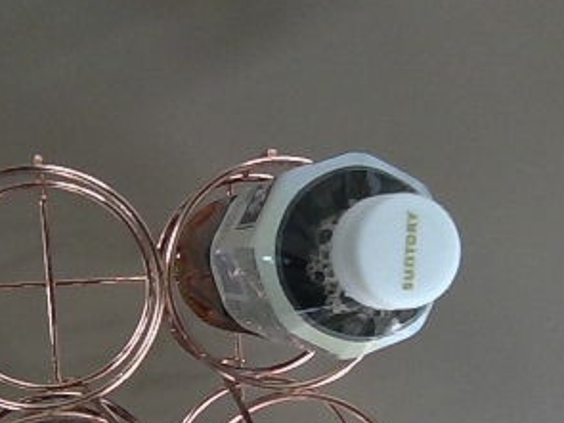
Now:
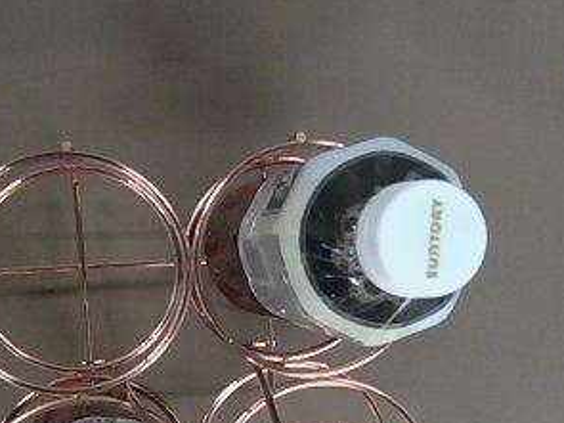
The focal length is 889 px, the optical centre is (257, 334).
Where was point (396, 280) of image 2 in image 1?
moved
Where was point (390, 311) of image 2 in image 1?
moved
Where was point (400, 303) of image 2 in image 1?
moved
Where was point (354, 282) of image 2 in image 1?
moved
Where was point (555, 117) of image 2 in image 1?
out of view
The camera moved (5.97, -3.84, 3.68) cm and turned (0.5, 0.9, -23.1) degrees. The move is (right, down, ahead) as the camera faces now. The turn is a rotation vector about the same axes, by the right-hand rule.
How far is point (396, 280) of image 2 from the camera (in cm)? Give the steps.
Match in image 1: it moved, so can't triangulate
Estimated depth ~ 25.3 cm
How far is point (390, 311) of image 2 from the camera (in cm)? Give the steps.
Match in image 1: it moved, so can't triangulate
Estimated depth ~ 27.4 cm
